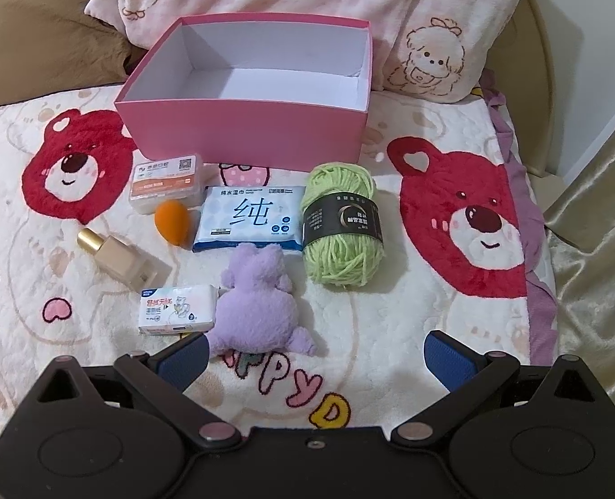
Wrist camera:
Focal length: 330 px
Of the two, the small tissue pack at pixel (178,310) and the orange-label floss box at pixel (166,182), which one is farther back? Answer in JSON.
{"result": "orange-label floss box"}
Give me the range from the camera to the gold bottle at pixel (118,258). I need it in centimetres. Answer in JSON.
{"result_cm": 30.1}
From where this photo was taken, how far away is the blue wipes pack at pixel (250,220), in centimetres? Answer in JSON.
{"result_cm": 33.9}
From this vantage point, how far off is the orange sponge at pixel (174,222), in centimetres? Answer in JSON.
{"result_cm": 32.7}
Distance from the point at (207,100) to the point at (109,108), in centimetres? Answer in JSON.
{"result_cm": 26.5}
How far from the camera would you say the point at (335,159) is, in centimetres? Answer in JSON.
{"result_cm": 35.8}
i need the depth for the purple plush at pixel (257,303)
I need it in centimetres. Answer in JSON.
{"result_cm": 29.0}
At what distance from the camera does the empty pink box at pixel (239,130) appear, in centimetres? Answer in JSON.
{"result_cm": 32.9}
